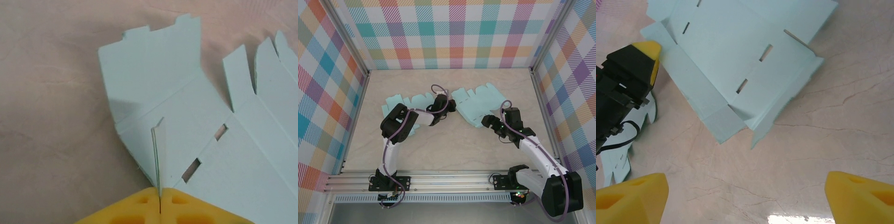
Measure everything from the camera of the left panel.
I need to know which is nearer the camera, the paper box at pixel (260,147) or pixel (23,150).

pixel (23,150)

How far is pixel (11,122) from me, looking through this camera?

105 mm

What's the depth of pixel (0,2) in this frame?

125 mm

What's the depth to pixel (244,31)?

262 mm

Tell me the distance from the camera to pixel (34,116).

110 mm

What's the depth of pixel (81,61) in this frame?

135 mm

